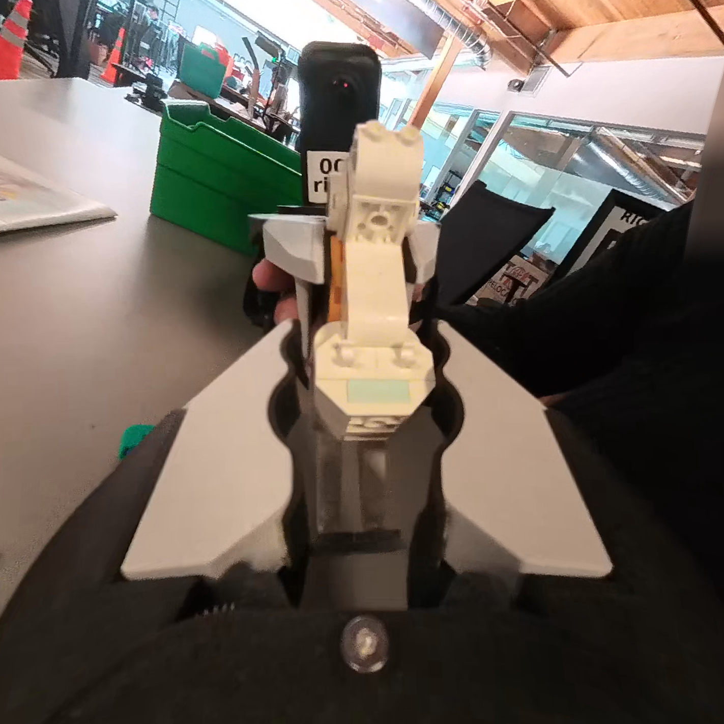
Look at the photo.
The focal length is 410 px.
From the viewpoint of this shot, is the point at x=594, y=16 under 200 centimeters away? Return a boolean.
false
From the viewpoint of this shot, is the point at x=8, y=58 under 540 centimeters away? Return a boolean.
true
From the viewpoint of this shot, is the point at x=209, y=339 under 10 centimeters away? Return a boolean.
false
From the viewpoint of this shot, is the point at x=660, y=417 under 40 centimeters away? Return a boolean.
true
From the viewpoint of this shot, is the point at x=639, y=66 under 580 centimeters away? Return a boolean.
true
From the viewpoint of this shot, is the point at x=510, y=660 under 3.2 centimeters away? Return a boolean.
false
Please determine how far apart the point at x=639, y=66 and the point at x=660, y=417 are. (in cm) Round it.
533 centimeters
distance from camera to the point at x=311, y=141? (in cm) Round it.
24 centimeters
